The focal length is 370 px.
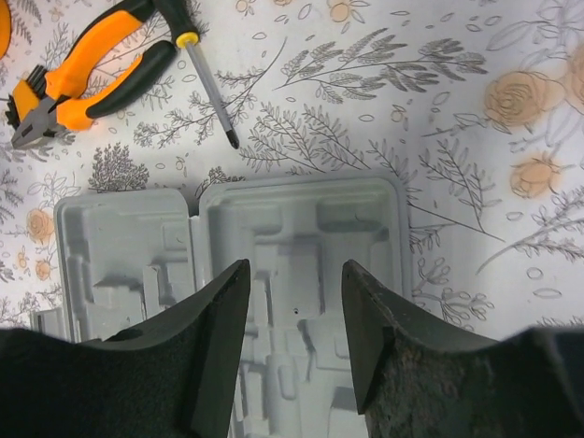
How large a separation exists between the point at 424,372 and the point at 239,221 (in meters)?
0.19

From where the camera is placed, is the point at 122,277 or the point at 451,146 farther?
the point at 122,277

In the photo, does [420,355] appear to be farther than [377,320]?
No

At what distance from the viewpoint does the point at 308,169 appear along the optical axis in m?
0.22

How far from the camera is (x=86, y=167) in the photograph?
11.22 inches

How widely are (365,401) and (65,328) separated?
261 mm

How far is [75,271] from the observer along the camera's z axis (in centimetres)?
27.7

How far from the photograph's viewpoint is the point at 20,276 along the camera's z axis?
326 mm

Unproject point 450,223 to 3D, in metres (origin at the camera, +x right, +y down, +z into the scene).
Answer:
(0.084, 0.003, 0.192)

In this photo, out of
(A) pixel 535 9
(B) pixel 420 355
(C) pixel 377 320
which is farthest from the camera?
(A) pixel 535 9

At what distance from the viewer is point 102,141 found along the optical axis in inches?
10.88

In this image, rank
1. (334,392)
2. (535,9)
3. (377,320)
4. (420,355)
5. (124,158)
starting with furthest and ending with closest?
(124,158) > (334,392) > (535,9) > (377,320) > (420,355)

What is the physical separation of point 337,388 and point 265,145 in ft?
0.51

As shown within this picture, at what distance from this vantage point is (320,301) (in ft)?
0.69

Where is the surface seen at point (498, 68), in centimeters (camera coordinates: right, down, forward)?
(10.2, -7.4, 17.8)

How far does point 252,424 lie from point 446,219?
18.2cm

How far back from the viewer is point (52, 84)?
0.860 ft

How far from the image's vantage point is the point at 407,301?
0.321 feet

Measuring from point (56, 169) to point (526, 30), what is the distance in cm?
33.2

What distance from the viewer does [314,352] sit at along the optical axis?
0.22 meters

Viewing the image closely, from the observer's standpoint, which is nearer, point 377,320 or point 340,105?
point 377,320

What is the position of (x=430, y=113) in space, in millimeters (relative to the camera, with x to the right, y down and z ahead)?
(73, -55, 191)

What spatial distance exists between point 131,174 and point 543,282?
26.7 centimetres
